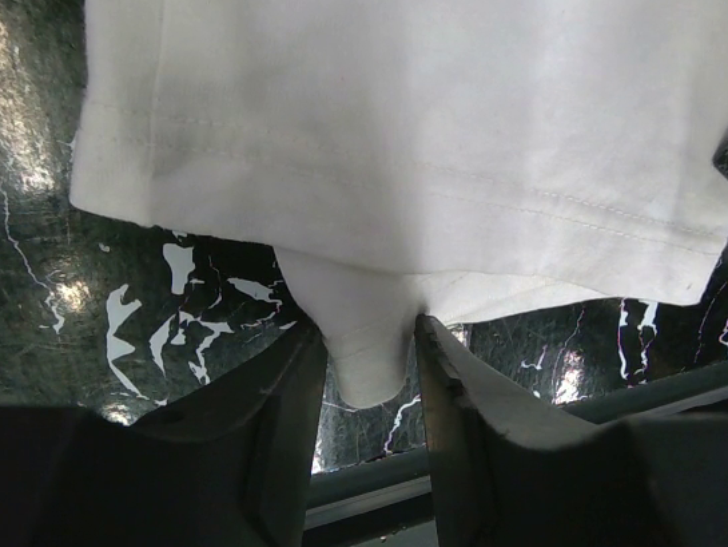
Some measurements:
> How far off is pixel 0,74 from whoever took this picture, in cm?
10.2cm
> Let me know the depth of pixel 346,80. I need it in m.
0.105m
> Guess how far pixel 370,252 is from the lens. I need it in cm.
12.5cm
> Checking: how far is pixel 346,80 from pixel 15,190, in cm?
7.5cm
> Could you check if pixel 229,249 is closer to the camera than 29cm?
yep
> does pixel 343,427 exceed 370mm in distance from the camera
nope
